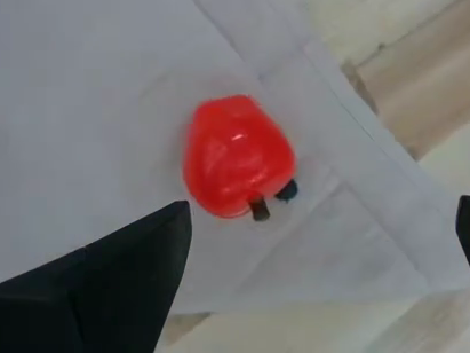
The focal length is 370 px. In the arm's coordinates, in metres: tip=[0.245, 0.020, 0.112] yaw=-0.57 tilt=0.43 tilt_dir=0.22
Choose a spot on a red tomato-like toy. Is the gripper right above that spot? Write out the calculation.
Red tomato-like toy: at (237, 173)
Spot straight below the gripper: (265, 184)
Error right in the picture ≈ -0.014 m
Error up in the picture ≈ 0.005 m
Picture right, in the arm's axes = (cos(yaw), sin(yaw)) = (cos(-0.57), sin(-0.57)) = (0.842, -0.540)
Picture up, in the arm's axes = (-sin(yaw), cos(yaw)) = (0.540, 0.842)
Move = error right × picture right + error up × picture up = -0.014 × (0.842, -0.540) + 0.005 × (0.540, 0.842) = (-0.009, 0.012) m
New position = tip + move = (0.245, 0.020) + (-0.009, 0.012) = (0.236, 0.032) m
Distance to move = √((-0.009)² + 0.012²) = 0.015 m
Lined up (within 0.02 m)? 0.015 < 0.02, so yes
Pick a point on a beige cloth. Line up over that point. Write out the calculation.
Beige cloth: at (57, 112)
Spot straight below the gripper: (265, 184)
Error right in the picture ≈ -0.099 m
Error up in the picture ≈ 0.035 m
Picture right, in the arm's axes = (cos(yaw), sin(yaw)) = (cos(-0.57), sin(-0.57)) = (0.842, -0.540)
Picture up, in the arm's axes = (-sin(yaw), cos(yaw)) = (0.540, 0.842)
Move = error right × picture right + error up × picture up = -0.099 × (0.842, -0.540) + 0.035 × (0.540, 0.842) = (-0.064, 0.083) m
New position = tip + move = (0.245, 0.020) + (-0.064, 0.083) = (0.181, 0.103) m
Distance to move = √((-0.064)² + 0.083²) = 0.105 m
Already lined up (within 0.02 m)? 0.105 ≥ 0.02, so no
